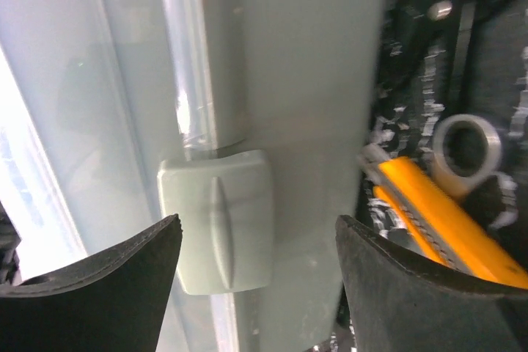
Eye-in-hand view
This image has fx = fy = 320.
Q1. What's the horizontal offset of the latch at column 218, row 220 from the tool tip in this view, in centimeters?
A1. 1.5 centimeters to the left

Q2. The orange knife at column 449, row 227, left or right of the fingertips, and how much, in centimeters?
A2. 9.5 centimeters to the right

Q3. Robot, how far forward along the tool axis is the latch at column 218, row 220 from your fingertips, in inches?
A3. Around 0.3 inches

